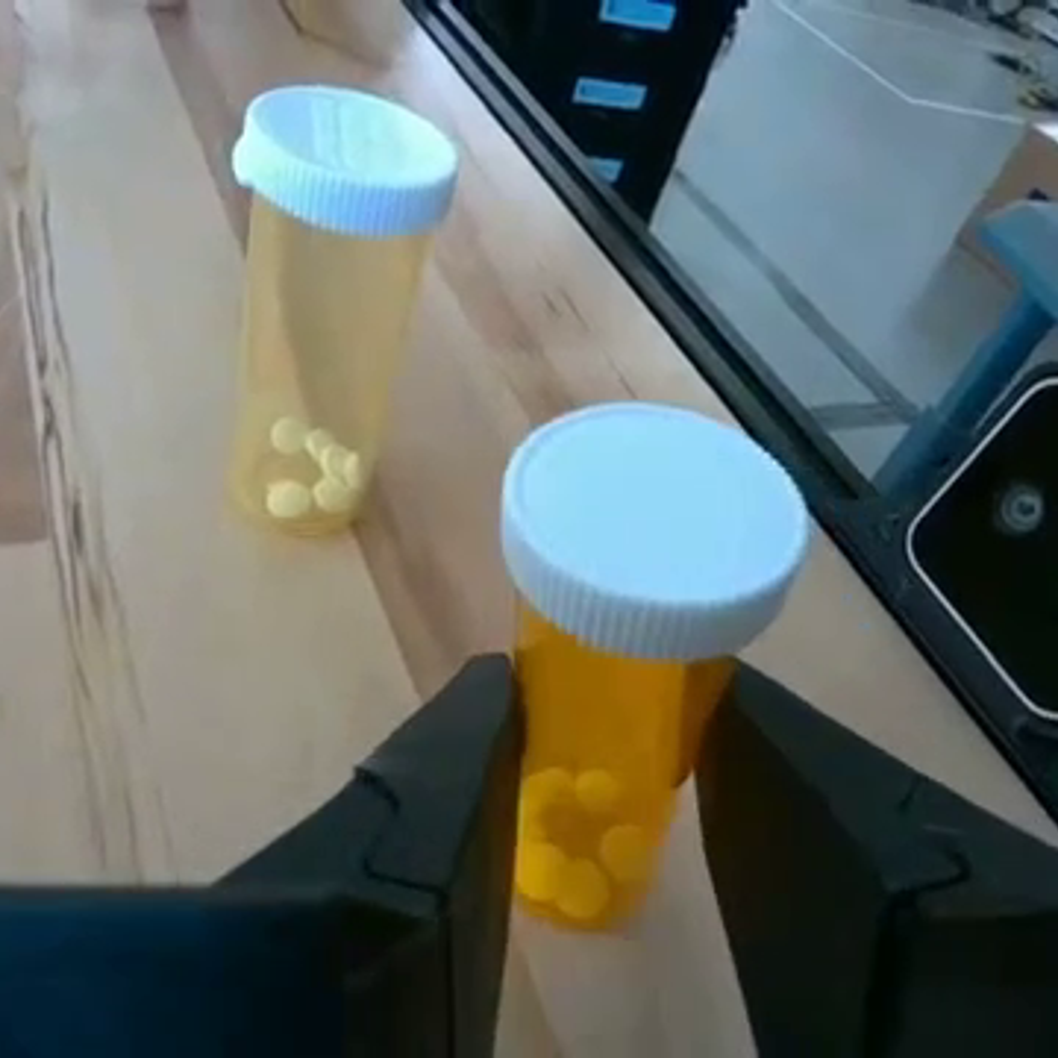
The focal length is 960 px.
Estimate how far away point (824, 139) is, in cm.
328.8
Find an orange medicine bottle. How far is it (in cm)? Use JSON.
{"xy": [624, 739], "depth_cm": 8.9}
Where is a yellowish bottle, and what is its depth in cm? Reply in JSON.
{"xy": [330, 327], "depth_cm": 12.7}
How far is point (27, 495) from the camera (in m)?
0.142
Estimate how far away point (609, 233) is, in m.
0.260
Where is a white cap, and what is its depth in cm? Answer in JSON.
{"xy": [653, 530], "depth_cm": 7.9}
